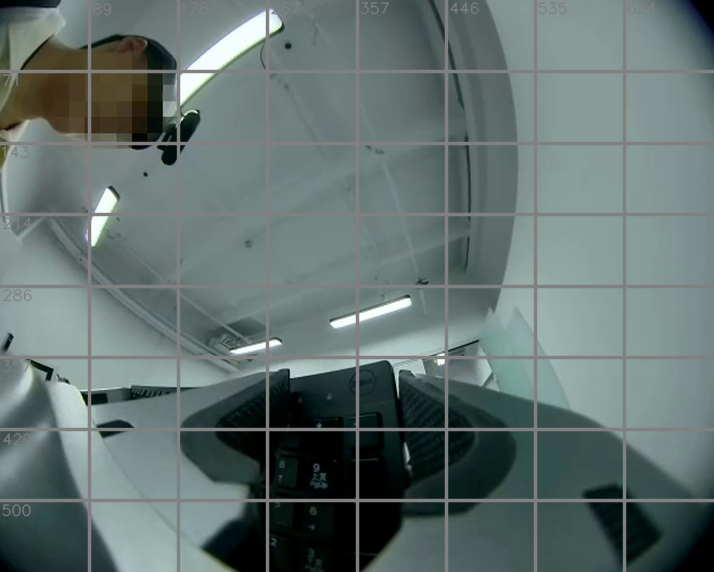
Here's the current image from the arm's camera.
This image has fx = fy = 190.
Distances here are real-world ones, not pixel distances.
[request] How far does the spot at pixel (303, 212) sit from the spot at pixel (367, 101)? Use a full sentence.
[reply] The estimated distance from the spot at pixel (303, 212) to the spot at pixel (367, 101) is 4.6 feet.
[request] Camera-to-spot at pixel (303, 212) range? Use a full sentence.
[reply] The estimated depth of the spot at pixel (303, 212) from the camera is 7.2 feet.
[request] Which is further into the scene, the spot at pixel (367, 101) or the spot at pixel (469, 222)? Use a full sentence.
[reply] Of the spot at pixel (367, 101) and the spot at pixel (469, 222), the one farther from the camera is the spot at pixel (469, 222).
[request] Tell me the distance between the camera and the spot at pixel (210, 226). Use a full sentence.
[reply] The camera sees the spot at pixel (210, 226) at a depth of 6.7 feet.
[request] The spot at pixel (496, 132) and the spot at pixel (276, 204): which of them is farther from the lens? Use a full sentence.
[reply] Given the spot at pixel (496, 132) and the spot at pixel (276, 204), the farther one from the lens is the spot at pixel (276, 204).
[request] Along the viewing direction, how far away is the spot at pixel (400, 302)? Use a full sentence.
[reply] Judging by eye, the spot at pixel (400, 302) is 8.2 feet from the camera.
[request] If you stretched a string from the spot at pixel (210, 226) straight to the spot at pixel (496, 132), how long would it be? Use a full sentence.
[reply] distance from the spot at pixel (210, 226) to the spot at pixel (496, 132) is roughly 11.0 feet
